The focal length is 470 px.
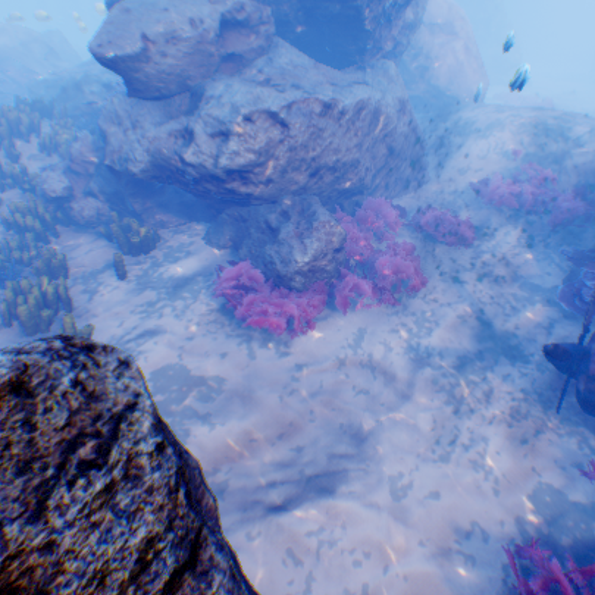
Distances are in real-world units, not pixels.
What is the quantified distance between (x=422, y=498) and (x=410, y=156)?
949 centimetres

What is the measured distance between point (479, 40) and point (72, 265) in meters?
45.3

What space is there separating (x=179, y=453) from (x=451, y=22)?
23627mm

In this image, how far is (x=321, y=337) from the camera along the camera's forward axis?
8.31m

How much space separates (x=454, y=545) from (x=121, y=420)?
5187mm

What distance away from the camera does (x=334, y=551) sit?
5403mm

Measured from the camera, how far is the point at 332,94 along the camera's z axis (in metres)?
9.47

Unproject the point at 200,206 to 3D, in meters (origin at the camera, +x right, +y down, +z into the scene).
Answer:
(-2.12, -2.13, 10.92)

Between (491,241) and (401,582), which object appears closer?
(401,582)

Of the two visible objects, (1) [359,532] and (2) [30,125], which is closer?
(1) [359,532]

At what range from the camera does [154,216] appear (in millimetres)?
11018

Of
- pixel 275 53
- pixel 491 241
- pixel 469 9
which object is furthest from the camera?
pixel 469 9

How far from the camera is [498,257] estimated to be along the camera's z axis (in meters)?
10.9

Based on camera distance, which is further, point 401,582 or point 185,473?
point 401,582

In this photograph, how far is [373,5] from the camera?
34.6 feet

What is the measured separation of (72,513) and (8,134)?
1364 cm

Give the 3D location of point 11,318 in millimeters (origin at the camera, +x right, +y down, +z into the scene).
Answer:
(-4502, 249, 8393)

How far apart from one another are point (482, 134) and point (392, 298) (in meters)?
9.09

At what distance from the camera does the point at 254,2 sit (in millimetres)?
10263

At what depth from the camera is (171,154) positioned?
9.04m

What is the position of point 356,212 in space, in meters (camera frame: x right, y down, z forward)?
(1.42, -2.04, 10.79)

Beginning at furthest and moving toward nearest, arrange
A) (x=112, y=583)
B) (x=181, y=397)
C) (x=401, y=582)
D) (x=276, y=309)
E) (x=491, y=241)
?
(x=491, y=241) → (x=276, y=309) → (x=181, y=397) → (x=401, y=582) → (x=112, y=583)

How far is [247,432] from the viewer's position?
21.4 ft
